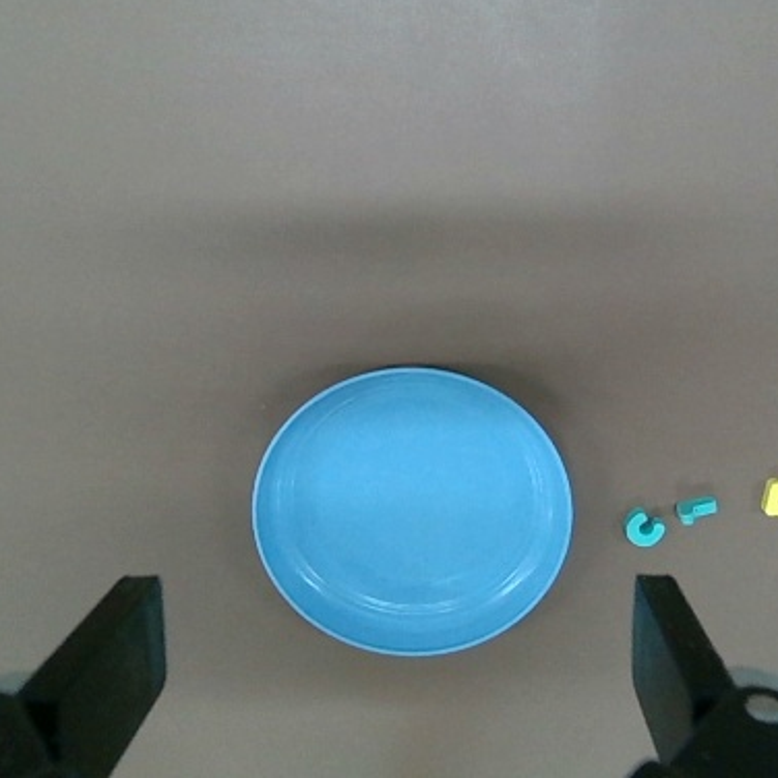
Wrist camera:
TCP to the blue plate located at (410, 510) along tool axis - 343mm
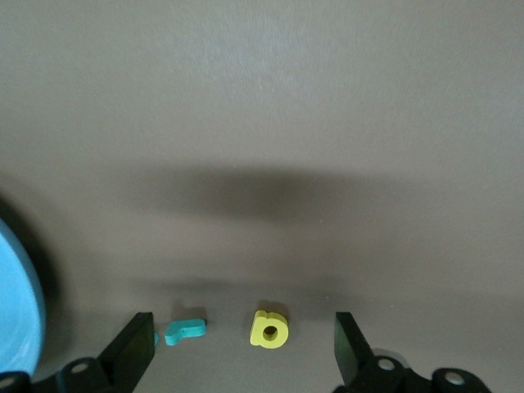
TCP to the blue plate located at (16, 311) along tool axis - 49mm
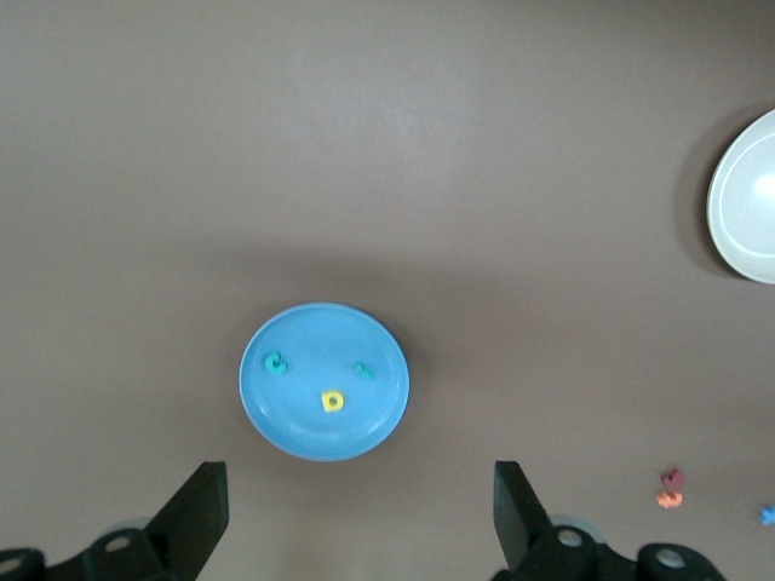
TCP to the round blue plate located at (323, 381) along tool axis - 399mm
